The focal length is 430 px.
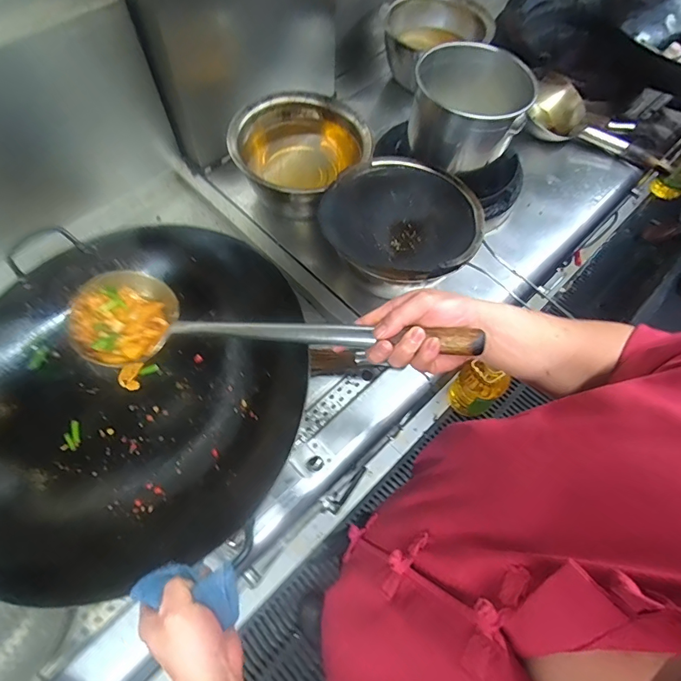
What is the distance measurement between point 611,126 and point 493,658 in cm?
141.3

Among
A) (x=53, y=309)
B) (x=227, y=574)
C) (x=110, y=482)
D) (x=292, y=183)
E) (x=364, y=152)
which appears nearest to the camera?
(x=227, y=574)

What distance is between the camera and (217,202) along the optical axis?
3.308ft

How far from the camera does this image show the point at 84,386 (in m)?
0.733

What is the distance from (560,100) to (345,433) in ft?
3.541

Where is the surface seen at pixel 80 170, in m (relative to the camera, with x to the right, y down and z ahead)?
(-0.602, -0.395, 0.996)

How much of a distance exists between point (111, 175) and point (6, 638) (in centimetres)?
93.3

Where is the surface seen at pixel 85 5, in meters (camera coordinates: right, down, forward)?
(-0.456, -0.599, 0.767)

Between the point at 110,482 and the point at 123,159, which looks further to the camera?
the point at 123,159

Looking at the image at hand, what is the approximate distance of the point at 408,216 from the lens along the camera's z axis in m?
0.874

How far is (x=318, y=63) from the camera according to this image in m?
1.083

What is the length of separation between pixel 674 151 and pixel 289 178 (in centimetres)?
142.4

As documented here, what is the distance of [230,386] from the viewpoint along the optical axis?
70.6 cm

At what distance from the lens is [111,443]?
2.261 feet

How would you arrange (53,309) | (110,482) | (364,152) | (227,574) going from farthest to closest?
(364,152), (53,309), (110,482), (227,574)

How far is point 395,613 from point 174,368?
0.570 metres

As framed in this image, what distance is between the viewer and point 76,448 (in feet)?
2.213

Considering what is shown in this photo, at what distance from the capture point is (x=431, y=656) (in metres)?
0.252

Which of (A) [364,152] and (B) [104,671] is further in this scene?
(A) [364,152]

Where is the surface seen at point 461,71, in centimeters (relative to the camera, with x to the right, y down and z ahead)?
(25.0, -55.7, 88.7)

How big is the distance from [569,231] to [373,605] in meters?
0.963

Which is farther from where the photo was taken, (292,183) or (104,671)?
(292,183)

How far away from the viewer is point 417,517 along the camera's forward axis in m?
0.372
